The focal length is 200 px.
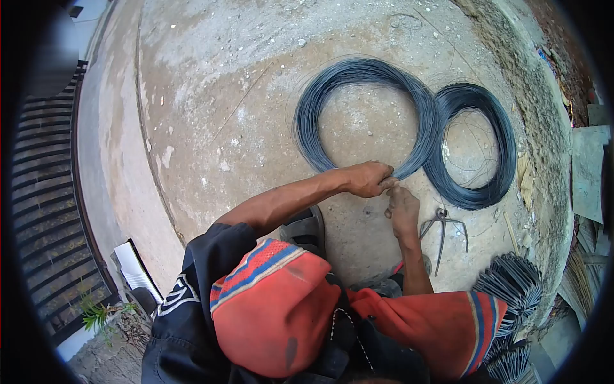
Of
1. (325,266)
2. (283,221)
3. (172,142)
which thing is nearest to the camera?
(325,266)

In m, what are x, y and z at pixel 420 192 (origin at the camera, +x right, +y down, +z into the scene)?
(0.265, 0.007, 0.445)

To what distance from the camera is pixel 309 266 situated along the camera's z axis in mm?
127

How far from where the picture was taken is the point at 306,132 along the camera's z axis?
44.3 centimetres

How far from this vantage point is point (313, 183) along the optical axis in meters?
0.314

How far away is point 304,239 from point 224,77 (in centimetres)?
51.8

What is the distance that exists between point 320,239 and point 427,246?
0.295 metres

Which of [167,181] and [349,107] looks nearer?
[349,107]

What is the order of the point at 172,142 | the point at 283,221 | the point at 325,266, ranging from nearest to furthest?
the point at 325,266 → the point at 283,221 → the point at 172,142

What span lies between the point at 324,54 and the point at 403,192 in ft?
1.288

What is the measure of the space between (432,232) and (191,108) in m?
0.813

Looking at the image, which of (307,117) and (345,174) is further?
(307,117)

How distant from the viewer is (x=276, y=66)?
1.475ft

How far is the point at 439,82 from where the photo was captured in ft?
1.262

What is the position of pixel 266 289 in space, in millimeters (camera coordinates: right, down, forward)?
(-32, 65, 116)

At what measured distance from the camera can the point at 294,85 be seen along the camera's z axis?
17.85 inches

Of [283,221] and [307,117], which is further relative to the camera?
[307,117]

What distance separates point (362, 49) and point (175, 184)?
28.35 inches

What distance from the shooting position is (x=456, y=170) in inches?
16.36

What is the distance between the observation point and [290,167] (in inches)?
19.24

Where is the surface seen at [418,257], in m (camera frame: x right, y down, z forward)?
(0.205, 0.132, 0.335)

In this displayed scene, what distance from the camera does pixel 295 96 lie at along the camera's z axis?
1.508 feet

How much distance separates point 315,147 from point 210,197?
14.04 inches
